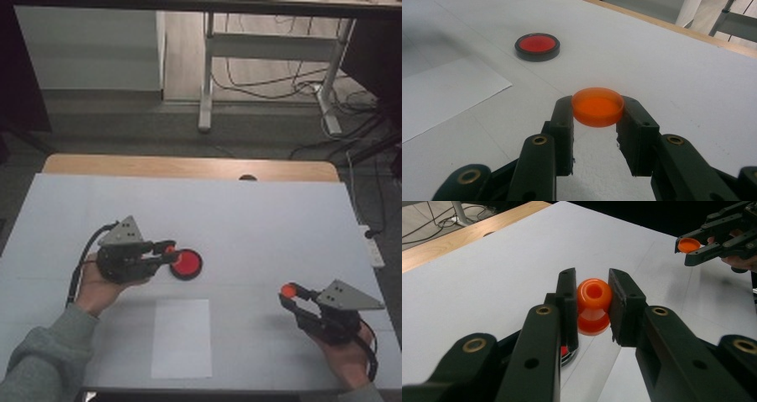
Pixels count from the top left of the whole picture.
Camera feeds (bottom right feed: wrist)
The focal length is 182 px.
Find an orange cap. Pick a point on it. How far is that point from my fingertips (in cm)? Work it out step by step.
Where the fingertips would meet: pixel (587, 293), depth ≈ 10.8 cm
Orange cap: pixel (689, 244), depth ≈ 25.1 cm
Forward = object depth - fingertip depth = 25.1 - 10.8 = 14.3 cm
Right of the fingertips ≈ 14.8 cm
Down from the fingertips ≈ -7.5 cm
Straight-line distance = √(forward² + right² + down²) = √(14.3² + 14.8² + (-7.5)²) = 21.9 cm
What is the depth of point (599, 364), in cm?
20.7
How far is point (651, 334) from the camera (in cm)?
6.5
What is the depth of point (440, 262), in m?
0.30
